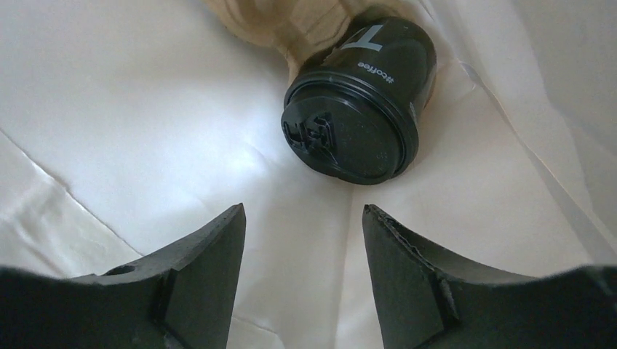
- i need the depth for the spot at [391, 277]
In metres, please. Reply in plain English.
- The distance between the lens and the spot at [391, 277] is 0.103 m.
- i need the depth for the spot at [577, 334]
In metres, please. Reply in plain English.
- The distance between the lens and the spot at [577, 334] is 0.037 m.
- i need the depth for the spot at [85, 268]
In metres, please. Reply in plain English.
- The distance between the lens and the spot at [85, 268] is 0.270 m.
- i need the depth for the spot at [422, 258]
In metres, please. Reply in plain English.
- The distance between the lens and the spot at [422, 258] is 0.083 m.
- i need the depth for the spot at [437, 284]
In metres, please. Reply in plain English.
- The distance between the lens and the spot at [437, 284] is 0.067 m.
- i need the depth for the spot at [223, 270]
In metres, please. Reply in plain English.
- The distance between the lens and the spot at [223, 270] is 0.111 m.
